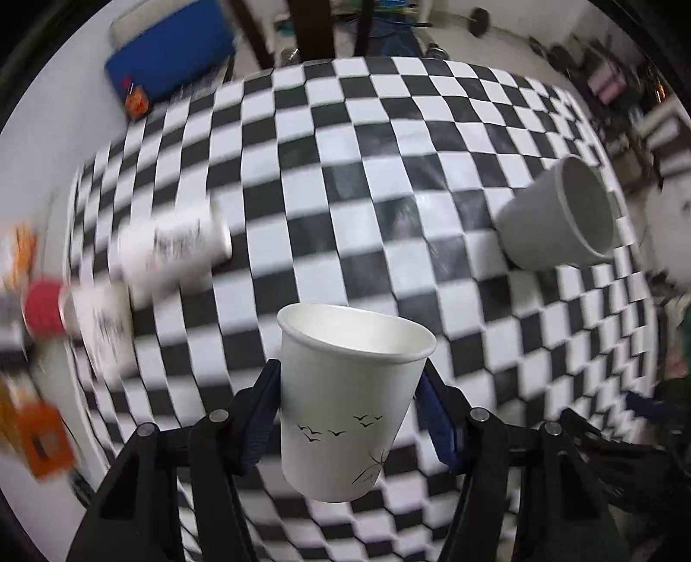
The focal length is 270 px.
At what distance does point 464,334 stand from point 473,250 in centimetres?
7.5

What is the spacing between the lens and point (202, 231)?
165 millimetres

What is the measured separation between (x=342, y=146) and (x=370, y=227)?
87mm

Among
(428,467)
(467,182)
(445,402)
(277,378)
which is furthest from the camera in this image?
(467,182)

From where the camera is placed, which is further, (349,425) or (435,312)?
(435,312)

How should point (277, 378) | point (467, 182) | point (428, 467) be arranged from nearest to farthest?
1. point (277, 378)
2. point (428, 467)
3. point (467, 182)

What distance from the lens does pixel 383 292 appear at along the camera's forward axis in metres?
0.214

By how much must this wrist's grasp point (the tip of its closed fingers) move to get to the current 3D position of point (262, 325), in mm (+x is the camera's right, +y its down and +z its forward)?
(-70, -7, 81)

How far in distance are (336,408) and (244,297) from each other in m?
0.158

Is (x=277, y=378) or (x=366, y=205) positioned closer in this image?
(x=277, y=378)

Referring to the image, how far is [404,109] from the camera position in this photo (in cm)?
22.9

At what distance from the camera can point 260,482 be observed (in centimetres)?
19.7

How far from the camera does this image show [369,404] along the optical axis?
84 mm

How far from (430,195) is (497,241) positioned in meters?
0.078

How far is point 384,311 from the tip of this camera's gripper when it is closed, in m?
0.090

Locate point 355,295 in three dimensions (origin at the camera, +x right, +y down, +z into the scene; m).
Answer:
(0.007, 0.003, 0.214)

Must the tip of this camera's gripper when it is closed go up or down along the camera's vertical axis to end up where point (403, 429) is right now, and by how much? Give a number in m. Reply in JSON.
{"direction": "down", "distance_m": 0.084}

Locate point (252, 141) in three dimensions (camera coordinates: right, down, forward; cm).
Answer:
(-9.6, -15.2, 22.5)

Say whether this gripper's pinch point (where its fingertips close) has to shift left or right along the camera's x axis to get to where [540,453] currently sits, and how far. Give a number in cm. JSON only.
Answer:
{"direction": "right", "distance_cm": 5.8}

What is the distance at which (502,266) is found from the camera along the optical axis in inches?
8.55

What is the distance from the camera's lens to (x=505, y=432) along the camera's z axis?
0.061 meters

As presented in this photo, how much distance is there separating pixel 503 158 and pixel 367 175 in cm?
15.9

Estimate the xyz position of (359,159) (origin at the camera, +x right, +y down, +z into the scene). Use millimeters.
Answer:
(11, -123, 224)

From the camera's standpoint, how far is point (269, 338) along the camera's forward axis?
211mm

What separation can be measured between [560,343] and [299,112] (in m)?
0.370

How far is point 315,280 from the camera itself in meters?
0.215
